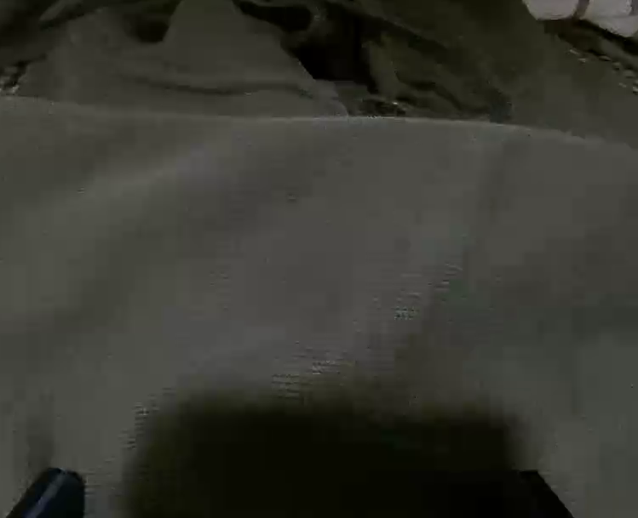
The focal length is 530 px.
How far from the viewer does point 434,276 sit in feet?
0.488

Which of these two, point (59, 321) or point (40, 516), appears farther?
point (59, 321)

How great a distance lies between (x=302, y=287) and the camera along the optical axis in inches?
5.70

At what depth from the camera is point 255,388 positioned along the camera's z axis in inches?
5.26

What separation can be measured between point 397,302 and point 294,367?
3.4cm

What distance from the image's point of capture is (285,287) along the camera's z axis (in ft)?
0.474

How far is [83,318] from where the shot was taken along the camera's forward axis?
0.138 meters

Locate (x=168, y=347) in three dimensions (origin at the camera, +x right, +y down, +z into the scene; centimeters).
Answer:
(-4.1, 2.4, 13.7)

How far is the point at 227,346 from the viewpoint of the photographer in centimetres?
13.8

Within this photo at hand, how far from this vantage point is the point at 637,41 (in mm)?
334

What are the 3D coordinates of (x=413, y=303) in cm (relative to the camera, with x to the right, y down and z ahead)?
(2.7, 1.2, 14.7)

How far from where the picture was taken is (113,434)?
0.128m

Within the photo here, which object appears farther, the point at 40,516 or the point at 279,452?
the point at 279,452

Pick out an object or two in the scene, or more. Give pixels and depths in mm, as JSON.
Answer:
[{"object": "grey garment", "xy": [214, 270], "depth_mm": 144}]
